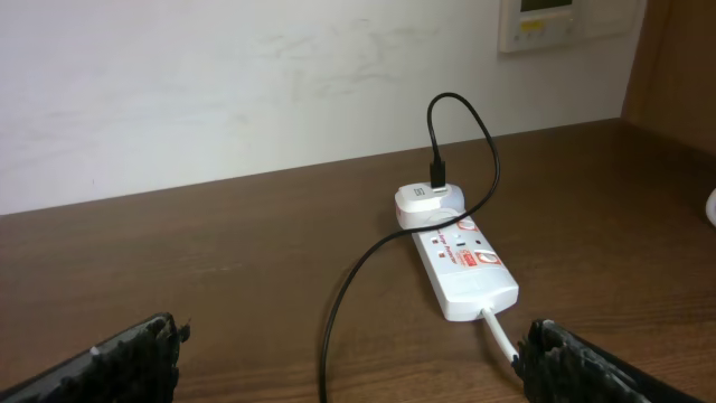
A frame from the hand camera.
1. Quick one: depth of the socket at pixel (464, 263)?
12.8 in
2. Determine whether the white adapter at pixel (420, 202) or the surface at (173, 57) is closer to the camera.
The white adapter at pixel (420, 202)
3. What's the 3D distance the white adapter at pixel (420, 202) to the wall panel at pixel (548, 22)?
15.9 in
